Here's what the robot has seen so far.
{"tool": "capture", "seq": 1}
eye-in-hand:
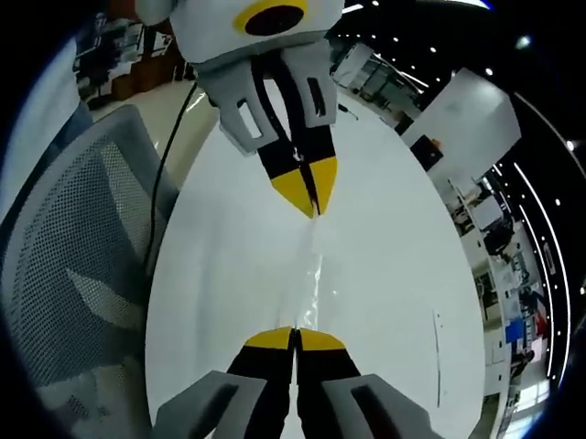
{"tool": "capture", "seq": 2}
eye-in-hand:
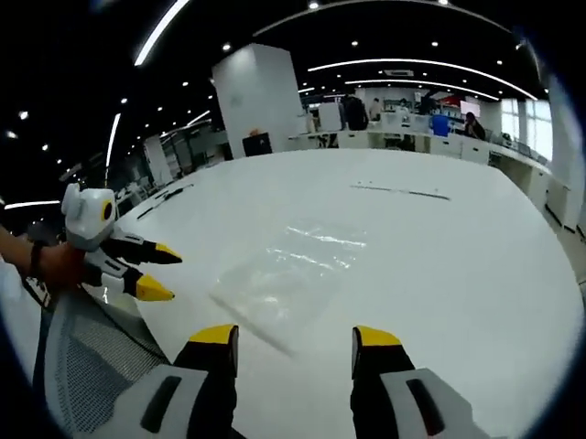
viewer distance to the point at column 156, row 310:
25.8 cm
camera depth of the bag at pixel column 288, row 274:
29.0 cm
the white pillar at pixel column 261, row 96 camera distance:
214.9 cm
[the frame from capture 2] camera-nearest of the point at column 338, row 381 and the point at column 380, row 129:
the point at column 338, row 381
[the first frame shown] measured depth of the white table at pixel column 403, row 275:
39.0 cm
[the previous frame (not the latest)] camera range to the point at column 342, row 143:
60.4 cm
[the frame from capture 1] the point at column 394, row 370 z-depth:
25.7 cm
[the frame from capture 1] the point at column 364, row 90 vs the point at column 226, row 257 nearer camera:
the point at column 226, row 257
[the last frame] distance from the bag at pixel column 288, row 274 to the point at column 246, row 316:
9.0 cm
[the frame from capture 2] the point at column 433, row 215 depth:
34.0 cm
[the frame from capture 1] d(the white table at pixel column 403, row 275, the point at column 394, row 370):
21.7 cm
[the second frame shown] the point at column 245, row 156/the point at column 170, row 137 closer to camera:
the point at column 245, row 156
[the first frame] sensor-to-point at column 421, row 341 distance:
31.5 cm
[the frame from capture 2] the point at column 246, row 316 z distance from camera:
23.5 cm
